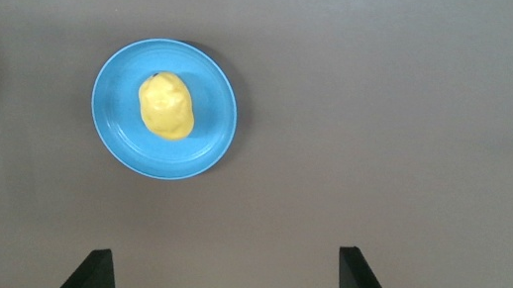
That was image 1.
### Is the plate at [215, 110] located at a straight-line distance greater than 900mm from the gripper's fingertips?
no

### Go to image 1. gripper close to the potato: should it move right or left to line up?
left

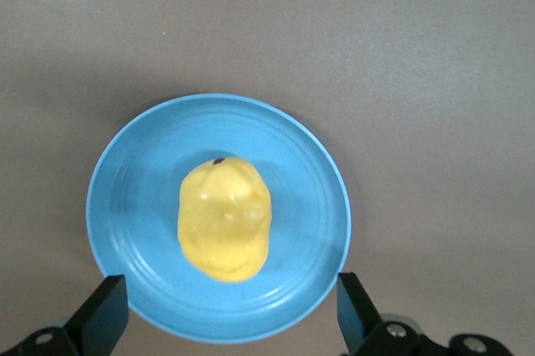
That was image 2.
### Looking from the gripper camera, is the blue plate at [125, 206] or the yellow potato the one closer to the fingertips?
the yellow potato

